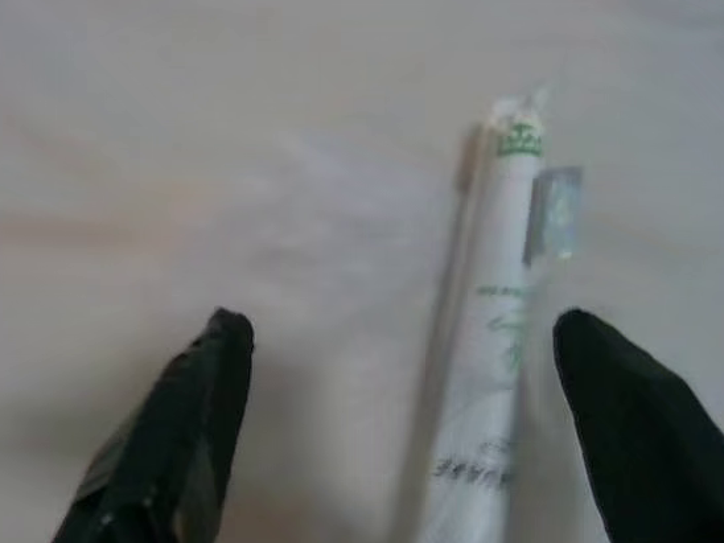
> farther from camera: point (485, 288) or point (658, 453)?
Point (485, 288)
> Check the photo: how much farther is point (510, 238) than point (628, 365)?
2.4 inches
> Judging by depth only, is point (418, 202) nearer to the viewer than point (373, 468)?
Nope
> Could you work out the distance between point (658, 453) and point (373, 468)?
2.5 inches
